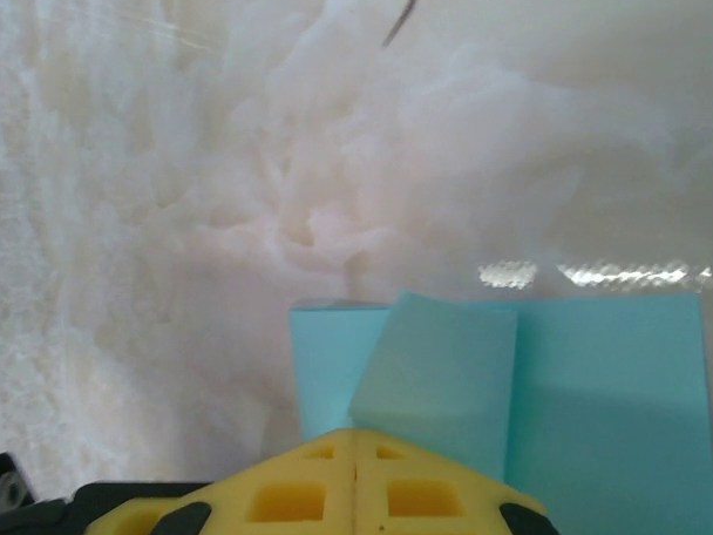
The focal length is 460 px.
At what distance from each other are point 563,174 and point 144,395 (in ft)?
0.609

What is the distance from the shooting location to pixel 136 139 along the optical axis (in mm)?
181

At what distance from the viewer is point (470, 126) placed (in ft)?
0.291

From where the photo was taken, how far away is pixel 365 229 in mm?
108

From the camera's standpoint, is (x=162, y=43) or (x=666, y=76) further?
(x=162, y=43)

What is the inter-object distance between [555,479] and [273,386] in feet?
0.264

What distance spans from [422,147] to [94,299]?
19.7cm

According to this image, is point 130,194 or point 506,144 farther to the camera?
point 130,194

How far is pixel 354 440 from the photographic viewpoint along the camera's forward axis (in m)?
0.083

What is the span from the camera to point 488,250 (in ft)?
0.290

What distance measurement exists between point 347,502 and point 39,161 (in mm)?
287

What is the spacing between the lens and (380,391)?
9.6 cm

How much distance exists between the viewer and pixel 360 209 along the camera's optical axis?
10.8 cm

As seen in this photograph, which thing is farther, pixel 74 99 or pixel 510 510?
pixel 74 99

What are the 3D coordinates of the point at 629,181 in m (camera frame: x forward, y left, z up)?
(0.072, -0.043, 0.014)

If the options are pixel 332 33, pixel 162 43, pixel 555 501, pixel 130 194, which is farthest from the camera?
pixel 130 194

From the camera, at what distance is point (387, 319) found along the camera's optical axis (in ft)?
0.326

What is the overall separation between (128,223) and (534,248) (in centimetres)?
16.8

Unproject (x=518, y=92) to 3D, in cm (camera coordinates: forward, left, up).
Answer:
(8.2, -2.9, 3.1)

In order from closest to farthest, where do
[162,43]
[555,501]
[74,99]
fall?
[555,501]
[162,43]
[74,99]

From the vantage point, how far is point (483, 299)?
0.294 ft

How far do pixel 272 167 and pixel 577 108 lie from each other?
7.9 cm

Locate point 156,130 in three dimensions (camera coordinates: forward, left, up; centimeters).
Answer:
(17.0, 7.4, 5.0)
